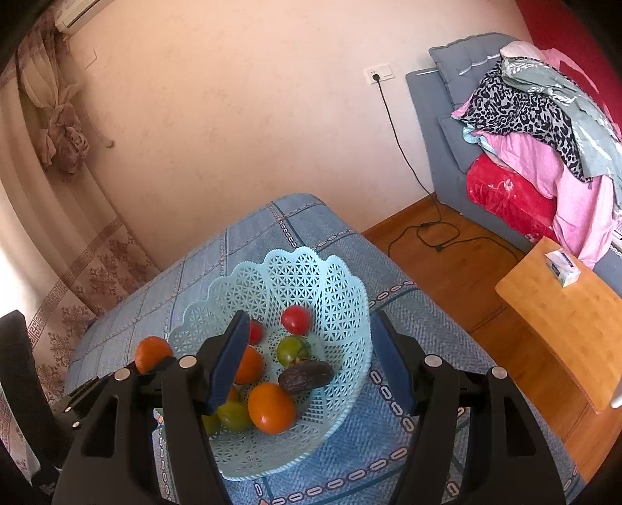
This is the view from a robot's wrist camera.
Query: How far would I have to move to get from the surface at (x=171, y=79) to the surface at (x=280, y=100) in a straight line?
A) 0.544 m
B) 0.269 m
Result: A
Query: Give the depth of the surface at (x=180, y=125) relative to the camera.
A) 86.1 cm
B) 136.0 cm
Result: A
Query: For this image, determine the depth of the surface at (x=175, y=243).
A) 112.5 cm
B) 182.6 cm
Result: A
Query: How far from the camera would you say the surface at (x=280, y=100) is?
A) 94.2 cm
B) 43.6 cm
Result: A
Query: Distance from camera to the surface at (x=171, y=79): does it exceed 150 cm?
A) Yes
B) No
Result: B
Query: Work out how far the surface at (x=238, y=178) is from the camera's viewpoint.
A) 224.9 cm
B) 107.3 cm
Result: B
